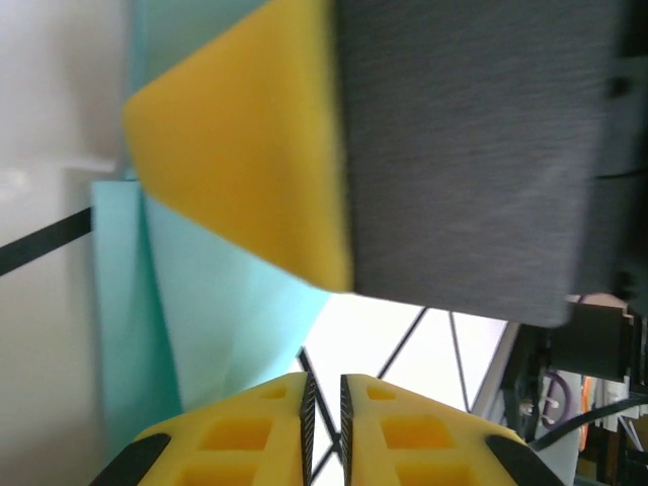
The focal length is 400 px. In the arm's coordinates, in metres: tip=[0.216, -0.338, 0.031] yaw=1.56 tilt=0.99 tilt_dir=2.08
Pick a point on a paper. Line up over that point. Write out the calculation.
Paper: at (224, 335)
Where the gripper would land: (266, 372)
Error right in the image ~ -0.013 m
Error up in the image ~ 0.013 m
Image right, in the arm's axes = (cos(yaw), sin(yaw)) = (cos(1.56), sin(1.56)) = (0.011, 1.000)
Image up, in the arm's axes = (-sin(yaw), cos(yaw)) = (-1.000, 0.011)
Move = error right * image right + error up * image up = -0.013 * (0.011, 1.000) + 0.013 * (-1.000, 0.011) = (-0.013, -0.013) m
Goal = tip + move = (0.216, -0.338) + (-0.013, -0.013) = (0.203, -0.351) m
Length of the move = sqrt((-0.013)**2 + (-0.013)**2) = 0.018 m
Lined up to begin with (within 0.02 m)? 0.018 < 0.02, so yes
